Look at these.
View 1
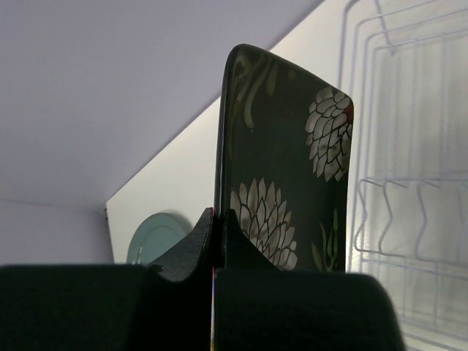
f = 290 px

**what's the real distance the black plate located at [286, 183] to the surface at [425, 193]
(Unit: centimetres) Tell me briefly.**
The distance is about 26.9 cm.

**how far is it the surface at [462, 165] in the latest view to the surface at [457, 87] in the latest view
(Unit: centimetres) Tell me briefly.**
10.0 cm or so.

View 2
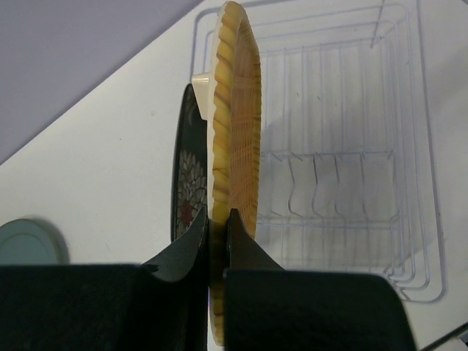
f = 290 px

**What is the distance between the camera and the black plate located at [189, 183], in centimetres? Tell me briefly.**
About 32.0 cm.

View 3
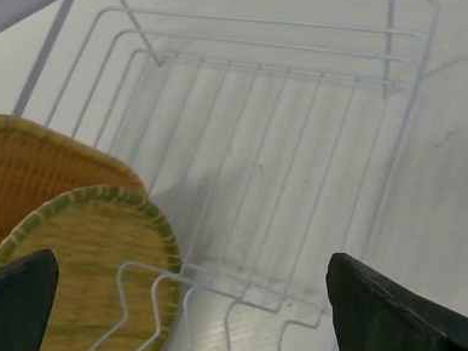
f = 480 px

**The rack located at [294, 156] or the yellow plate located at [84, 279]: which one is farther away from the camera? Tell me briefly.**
That's the rack.

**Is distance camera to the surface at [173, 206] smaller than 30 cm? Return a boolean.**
false

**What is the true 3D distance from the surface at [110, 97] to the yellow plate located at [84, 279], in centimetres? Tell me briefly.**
Around 24.5 cm, point to point.

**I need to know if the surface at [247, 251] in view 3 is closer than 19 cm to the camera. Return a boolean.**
false

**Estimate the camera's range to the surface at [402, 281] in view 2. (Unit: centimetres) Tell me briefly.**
It's roughly 38.8 cm from the lens.

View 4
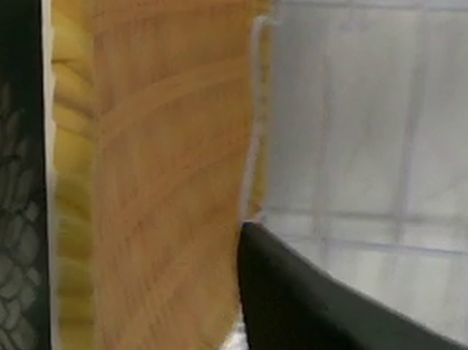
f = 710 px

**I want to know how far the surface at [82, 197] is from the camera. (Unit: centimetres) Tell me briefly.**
Estimated at 14.6 cm.

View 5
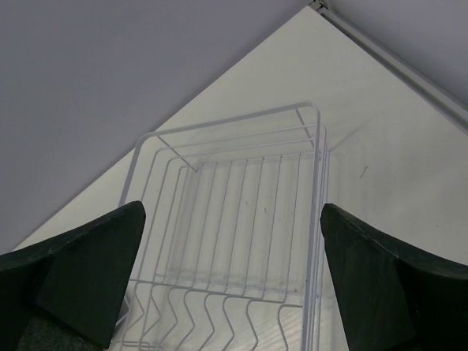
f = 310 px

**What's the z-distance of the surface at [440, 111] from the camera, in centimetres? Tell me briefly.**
The depth is 38.8 cm.

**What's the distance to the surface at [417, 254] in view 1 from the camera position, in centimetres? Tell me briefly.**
34.8 cm.

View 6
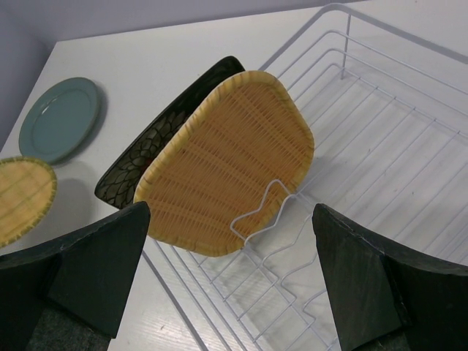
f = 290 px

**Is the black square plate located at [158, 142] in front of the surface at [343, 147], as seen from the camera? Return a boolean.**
true

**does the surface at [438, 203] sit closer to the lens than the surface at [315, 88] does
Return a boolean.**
true

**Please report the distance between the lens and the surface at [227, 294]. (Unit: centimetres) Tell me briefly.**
It's about 39.1 cm away.

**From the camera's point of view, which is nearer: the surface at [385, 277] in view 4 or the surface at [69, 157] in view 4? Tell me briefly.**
the surface at [69, 157] in view 4

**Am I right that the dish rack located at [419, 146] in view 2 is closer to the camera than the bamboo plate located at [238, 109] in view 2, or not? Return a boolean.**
false

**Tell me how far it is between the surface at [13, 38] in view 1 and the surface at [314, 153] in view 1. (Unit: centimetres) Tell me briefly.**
Around 45.1 cm.

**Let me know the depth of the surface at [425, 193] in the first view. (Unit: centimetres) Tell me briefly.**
Roughly 35.5 cm from the viewpoint.

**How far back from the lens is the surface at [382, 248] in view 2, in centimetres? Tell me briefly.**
The surface at [382, 248] in view 2 sits about 40.5 cm away.

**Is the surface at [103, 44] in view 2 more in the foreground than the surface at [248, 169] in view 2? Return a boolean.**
false

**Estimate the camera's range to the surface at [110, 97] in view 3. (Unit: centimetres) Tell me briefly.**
It's 51.2 cm away.

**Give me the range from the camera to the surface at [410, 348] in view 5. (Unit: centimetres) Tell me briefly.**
About 7.2 cm from the camera.

